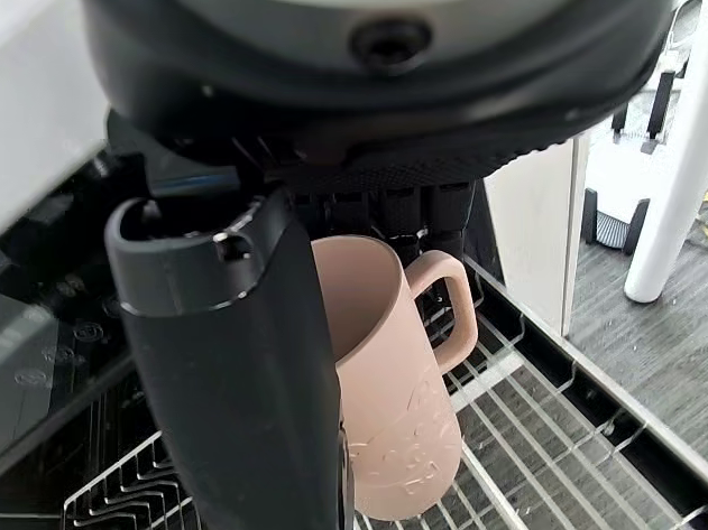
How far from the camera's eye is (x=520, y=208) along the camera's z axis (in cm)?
29.4

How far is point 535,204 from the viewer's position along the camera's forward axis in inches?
11.78

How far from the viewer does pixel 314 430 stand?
0.061 metres

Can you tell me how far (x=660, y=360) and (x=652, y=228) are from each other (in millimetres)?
234

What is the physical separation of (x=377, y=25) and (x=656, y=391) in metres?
0.750

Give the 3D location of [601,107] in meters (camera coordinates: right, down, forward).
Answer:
(0.038, -0.024, 0.053)

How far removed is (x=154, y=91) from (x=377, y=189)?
0.072 metres

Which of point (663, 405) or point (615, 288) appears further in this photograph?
point (615, 288)

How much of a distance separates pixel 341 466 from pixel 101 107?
0.124m

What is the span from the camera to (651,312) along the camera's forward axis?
62.6cm

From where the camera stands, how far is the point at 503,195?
0.275m

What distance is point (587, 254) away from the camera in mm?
756

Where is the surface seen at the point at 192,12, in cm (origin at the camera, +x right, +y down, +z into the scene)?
(-1.9, -2.9, 4.0)

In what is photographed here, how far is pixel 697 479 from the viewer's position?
168 millimetres

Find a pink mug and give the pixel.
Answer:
[389, 378]

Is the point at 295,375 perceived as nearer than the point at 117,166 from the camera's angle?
Yes

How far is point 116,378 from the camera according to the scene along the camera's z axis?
0.212 metres

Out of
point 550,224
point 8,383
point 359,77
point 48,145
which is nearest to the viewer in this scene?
point 359,77
